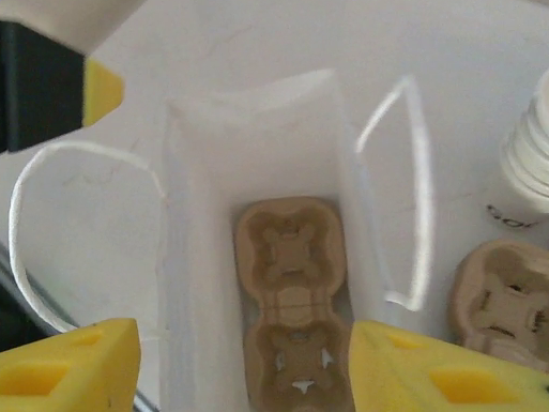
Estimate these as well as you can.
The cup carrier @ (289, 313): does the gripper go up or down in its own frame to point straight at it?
Down.
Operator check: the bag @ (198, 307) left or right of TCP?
Left.
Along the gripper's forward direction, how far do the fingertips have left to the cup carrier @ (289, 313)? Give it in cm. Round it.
24 cm.
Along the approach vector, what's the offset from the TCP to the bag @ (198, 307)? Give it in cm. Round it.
15 cm.
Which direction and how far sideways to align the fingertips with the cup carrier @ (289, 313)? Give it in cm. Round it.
Right 4 cm.
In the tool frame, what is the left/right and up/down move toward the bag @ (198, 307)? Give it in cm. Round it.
Left 3 cm, down 13 cm.
